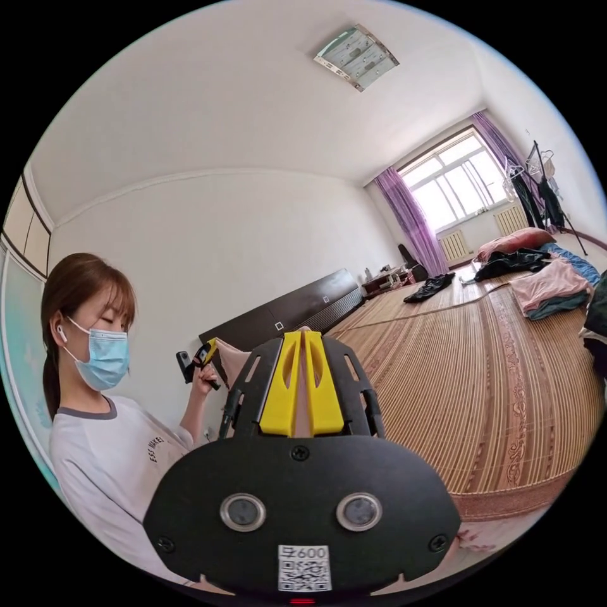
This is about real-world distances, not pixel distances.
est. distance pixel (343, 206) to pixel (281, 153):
1.5 m.
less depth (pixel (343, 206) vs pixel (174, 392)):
Pixel (174, 392).
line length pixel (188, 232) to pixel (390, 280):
2.7 m.
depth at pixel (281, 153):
2.0 m.
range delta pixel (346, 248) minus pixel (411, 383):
2.1 m.
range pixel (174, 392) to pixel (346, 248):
3.0 m.
